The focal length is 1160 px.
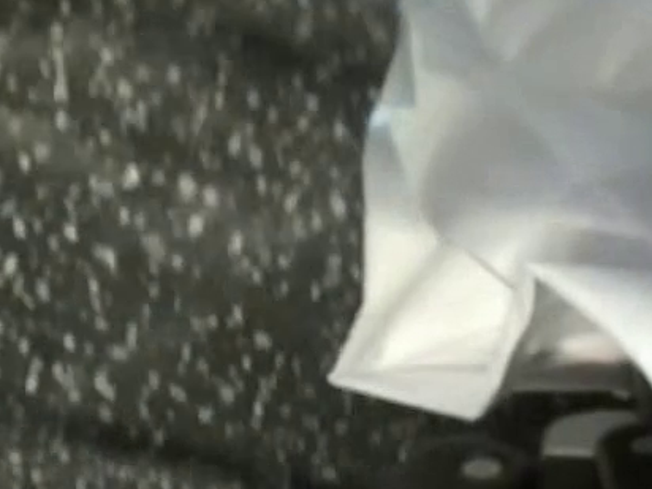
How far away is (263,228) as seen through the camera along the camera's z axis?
0.174m

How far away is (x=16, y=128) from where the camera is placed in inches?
6.96

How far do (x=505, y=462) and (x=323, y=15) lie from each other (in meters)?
0.071

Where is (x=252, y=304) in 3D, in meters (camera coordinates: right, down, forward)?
(-0.011, 0.009, 0.179)

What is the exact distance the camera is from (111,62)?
6.67 inches

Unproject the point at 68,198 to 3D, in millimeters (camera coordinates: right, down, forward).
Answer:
(-37, -7, 179)

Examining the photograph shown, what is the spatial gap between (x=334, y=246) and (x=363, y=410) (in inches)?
1.09

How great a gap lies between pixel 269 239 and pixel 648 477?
78mm

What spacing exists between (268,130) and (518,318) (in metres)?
0.049

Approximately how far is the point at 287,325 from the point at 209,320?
0.012 metres

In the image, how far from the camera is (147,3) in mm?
165

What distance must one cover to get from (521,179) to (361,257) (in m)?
0.041

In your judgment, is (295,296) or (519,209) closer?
(519,209)

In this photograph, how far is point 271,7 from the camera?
0.529ft

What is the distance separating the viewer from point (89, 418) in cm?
19.3

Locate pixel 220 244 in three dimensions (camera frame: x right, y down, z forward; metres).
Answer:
(-0.015, 0.000, 0.176)

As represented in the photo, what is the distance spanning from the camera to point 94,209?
7.04 inches

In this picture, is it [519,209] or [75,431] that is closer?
[519,209]

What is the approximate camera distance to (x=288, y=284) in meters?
0.176

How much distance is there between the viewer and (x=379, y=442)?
18.3cm
